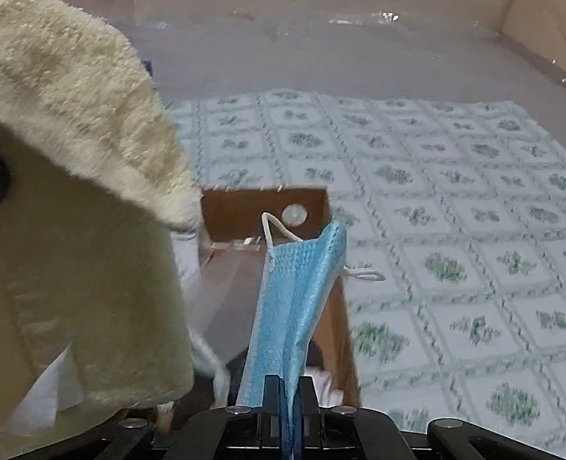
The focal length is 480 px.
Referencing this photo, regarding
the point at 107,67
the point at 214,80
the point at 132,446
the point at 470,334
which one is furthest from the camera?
the point at 214,80

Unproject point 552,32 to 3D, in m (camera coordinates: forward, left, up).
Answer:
(1.242, -0.825, 0.630)

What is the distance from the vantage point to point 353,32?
1.210 meters

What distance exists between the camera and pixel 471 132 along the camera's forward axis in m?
0.781

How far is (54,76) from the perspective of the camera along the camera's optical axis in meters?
0.142

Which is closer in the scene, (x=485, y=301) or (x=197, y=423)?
(x=197, y=423)

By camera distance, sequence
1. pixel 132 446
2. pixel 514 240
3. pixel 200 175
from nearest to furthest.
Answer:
pixel 132 446 < pixel 514 240 < pixel 200 175

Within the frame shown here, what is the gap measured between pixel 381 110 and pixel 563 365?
54.0 centimetres

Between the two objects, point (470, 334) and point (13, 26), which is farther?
point (470, 334)

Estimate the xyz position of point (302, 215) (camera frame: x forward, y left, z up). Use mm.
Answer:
(495, -19, 15)

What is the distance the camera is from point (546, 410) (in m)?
0.361

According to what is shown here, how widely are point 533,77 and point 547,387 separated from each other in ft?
3.226

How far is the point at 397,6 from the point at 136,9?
81.5cm

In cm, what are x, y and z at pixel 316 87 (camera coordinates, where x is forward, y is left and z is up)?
(88.1, -6.2, 26.7)

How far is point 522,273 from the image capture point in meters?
0.505

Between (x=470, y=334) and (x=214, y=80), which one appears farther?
(x=214, y=80)

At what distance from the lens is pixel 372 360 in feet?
1.320

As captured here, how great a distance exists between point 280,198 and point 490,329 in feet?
0.808

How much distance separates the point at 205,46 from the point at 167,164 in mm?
1011

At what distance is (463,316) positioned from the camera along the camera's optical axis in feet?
1.471

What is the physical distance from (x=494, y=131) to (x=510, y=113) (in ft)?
0.386

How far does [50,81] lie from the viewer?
14.1 cm

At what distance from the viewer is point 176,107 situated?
79.5cm
